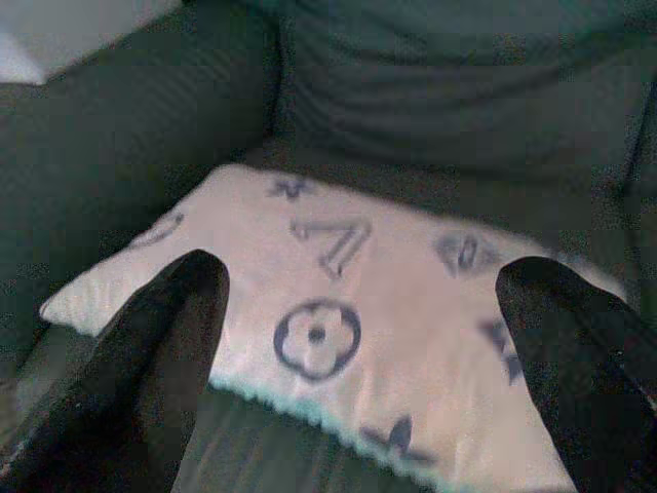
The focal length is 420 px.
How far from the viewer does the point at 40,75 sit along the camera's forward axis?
1.427 ft

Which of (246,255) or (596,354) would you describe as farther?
(246,255)

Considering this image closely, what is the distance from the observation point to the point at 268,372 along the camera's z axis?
0.856ft

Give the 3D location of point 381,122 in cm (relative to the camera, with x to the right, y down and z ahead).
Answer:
(6.9, -15.5, 53.8)

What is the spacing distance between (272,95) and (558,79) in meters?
0.379

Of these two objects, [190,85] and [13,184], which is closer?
[13,184]

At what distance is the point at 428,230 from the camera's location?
314 millimetres

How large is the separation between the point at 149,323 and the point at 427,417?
20.2 centimetres

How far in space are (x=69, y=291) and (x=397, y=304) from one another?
25.9 centimetres

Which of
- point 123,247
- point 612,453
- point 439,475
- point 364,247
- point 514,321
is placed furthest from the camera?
point 123,247

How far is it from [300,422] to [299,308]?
0.308 feet

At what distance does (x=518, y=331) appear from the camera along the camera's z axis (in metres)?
0.094

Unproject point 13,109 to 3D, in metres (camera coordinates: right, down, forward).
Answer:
(-0.312, -0.131, 0.407)

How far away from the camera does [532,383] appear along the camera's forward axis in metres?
0.088

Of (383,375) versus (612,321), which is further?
(383,375)

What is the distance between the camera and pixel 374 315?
0.265m

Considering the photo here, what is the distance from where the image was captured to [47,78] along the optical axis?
434 mm

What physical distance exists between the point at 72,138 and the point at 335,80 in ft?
1.032

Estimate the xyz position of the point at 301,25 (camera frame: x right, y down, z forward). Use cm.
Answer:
(-3.6, -28.3, 53.5)

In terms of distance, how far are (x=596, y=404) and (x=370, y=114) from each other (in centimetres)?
50.9

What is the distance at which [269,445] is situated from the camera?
0.979 ft

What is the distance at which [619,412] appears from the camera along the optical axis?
2.47 inches

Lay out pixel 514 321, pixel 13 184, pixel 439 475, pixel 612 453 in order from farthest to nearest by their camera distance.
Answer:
1. pixel 13 184
2. pixel 439 475
3. pixel 514 321
4. pixel 612 453
